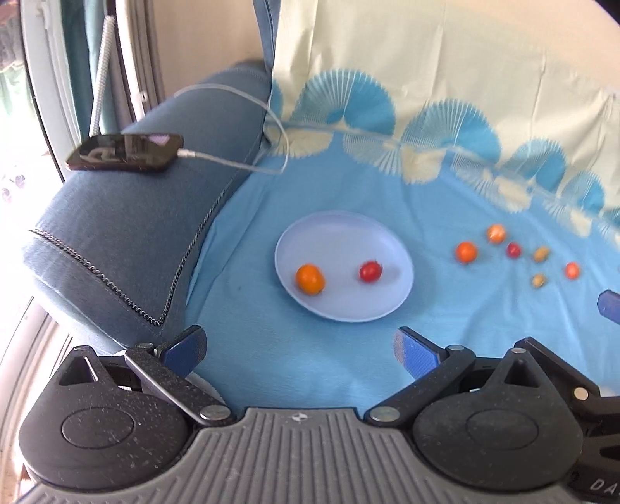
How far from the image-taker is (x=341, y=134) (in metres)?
0.677

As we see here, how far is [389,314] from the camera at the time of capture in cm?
37.1

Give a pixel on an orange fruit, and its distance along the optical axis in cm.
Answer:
(309, 279), 36.8 cm

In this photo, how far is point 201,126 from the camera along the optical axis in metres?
0.403

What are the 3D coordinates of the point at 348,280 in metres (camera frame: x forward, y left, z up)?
(0.399, -0.065, -0.029)

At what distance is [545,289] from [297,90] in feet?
2.300

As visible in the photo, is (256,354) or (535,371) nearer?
(535,371)

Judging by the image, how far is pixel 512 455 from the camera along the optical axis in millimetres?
37

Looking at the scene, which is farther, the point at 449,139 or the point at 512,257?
the point at 449,139

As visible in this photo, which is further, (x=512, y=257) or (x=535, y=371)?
(x=512, y=257)

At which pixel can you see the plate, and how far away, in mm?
(341, 310), 366 mm

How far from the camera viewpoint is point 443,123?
611 mm

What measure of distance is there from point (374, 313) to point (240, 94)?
0.490 m

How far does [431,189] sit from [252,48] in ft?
2.274

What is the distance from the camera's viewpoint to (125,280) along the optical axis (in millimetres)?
246

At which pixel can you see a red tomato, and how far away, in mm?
[370, 270], 386 mm

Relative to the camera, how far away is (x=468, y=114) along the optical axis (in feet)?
1.913

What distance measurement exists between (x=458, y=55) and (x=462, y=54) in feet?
0.045

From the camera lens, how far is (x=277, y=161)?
599mm

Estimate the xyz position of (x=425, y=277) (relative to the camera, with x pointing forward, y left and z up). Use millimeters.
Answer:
(419, -191, -28)
